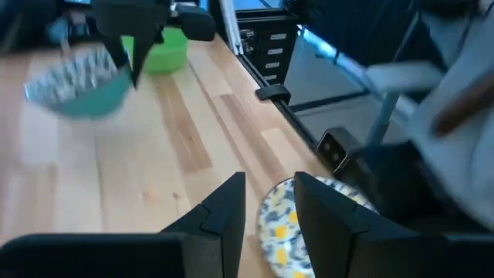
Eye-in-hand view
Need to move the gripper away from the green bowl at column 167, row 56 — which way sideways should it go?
right
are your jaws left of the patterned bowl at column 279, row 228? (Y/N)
Y
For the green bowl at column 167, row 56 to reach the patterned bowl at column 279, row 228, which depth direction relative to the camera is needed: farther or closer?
closer
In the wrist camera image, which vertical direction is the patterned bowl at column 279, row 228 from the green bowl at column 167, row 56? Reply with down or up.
down
